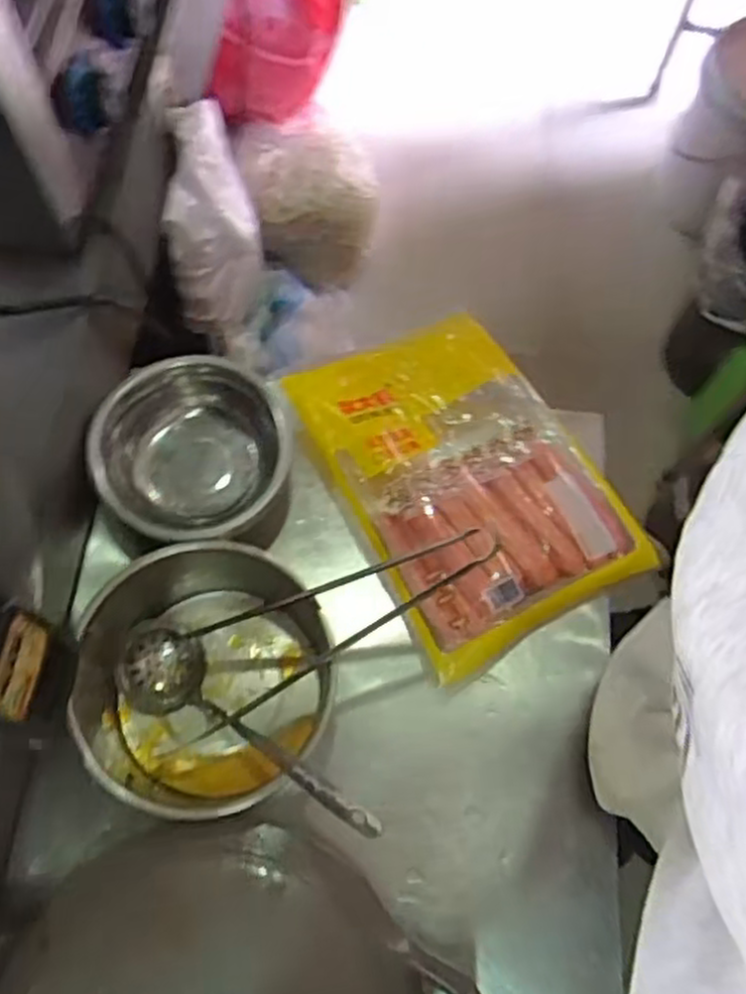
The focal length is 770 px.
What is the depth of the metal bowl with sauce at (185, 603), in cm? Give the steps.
Edge pixels: (201, 542), (201, 821)
Actual size ≈ 22.4 cm
Size in the image = 821 − 542 = 279 px
Depth = focal length × actual size / size in the image = 770 × 22.4 / 279 = 61.8 cm
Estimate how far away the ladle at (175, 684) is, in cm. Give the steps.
Edge pixels: (117, 679), (380, 823)
Actual size ≈ 22.3 cm
Size in the image = √((380 − 117)² + (823 − 679)²) = 300 px
Depth = focal length × actual size / size in the image = 770 × 22.3 / 300 = 57.2 cm
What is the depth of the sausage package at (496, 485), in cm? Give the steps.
Edge pixels: (312, 367), (492, 667)
Actual size ≈ 31.2 cm
Size in the image = √((492 − 312)² + (667 − 367)²) = 350 px
Depth = focal length × actual size / size in the image = 770 × 31.2 / 350 = 68.6 cm
